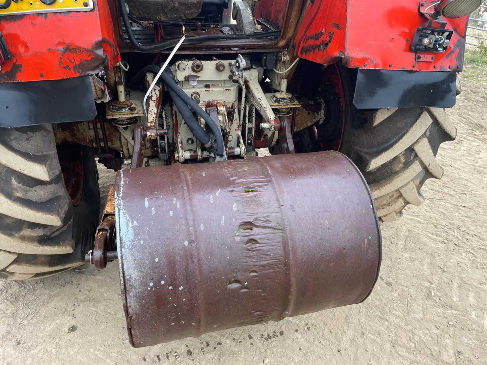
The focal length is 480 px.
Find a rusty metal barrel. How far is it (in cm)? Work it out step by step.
Position in the image: (241, 243)
Edge pixels: (119, 262), (378, 221)
Size in the image = sqrt((378 - 119)^2 + (262 - 221)^2) = 262 px
Actual size: about 86.8 cm
Depth = focal length * actual size / size in the image = 480 * 86.8 / 262 = 159.0 cm
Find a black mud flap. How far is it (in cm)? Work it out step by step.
Position in the image: (404, 89)
Edge pixels: (355, 90), (455, 88)
Size in the image = sqrt((455 - 355)^2 + (90 - 88)^2) = 100 px
Actual size: about 37.2 cm
Depth = focal length * actual size / size in the image = 480 * 37.2 / 100 = 178.6 cm
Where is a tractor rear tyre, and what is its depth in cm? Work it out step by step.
Position in the image: (374, 137)
Edge pixels: (294, 76), (440, 178)
Size in the image = sqrt((440 - 294)^2 + (178 - 76)^2) = 178 px
Actual size: about 77.0 cm
Depth = focal length * actual size / size in the image = 480 * 77.0 / 178 = 207.6 cm
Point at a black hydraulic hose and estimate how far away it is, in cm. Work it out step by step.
Position in the image: (196, 110)
Edge pixels: (163, 71), (224, 154)
Size in the image = sqrt((224 - 163)^2 + (154 - 71)^2) = 103 px
Actual size: about 43.4 cm
Depth = focal length * actual size / size in the image = 480 * 43.4 / 103 = 202.3 cm
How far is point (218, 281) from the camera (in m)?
1.545
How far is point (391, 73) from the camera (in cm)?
176.2
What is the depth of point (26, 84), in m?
1.561
